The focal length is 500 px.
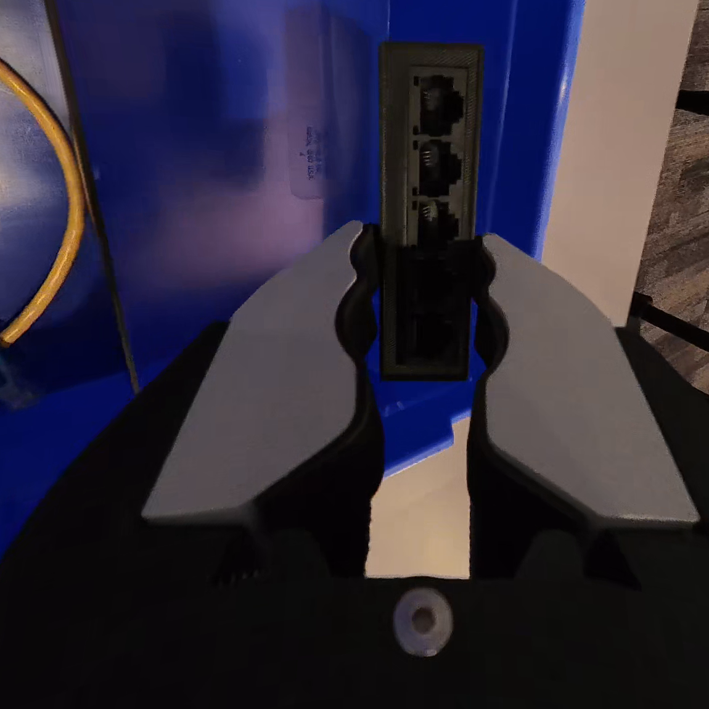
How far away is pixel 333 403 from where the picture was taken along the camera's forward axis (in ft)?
0.261

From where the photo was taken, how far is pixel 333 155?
23.1 centimetres

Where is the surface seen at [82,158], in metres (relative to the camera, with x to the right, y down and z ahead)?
(-0.065, -0.049, 0.125)

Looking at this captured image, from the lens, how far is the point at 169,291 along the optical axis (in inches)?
9.07

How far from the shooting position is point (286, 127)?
0.214 metres

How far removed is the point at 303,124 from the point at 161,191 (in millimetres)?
67

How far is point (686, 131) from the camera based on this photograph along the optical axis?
149.0 cm

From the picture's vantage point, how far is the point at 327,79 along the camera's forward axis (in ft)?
0.693

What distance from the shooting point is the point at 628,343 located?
84mm

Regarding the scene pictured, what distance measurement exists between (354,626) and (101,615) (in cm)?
2.7

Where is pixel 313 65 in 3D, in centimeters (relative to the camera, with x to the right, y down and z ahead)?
(-1.8, -12.7, 20.5)

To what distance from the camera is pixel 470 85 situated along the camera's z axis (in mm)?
102

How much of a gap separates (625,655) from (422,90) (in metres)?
0.105

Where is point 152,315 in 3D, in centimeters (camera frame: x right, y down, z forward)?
(-8.6, -2.0, 23.2)

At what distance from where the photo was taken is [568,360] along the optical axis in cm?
8.2
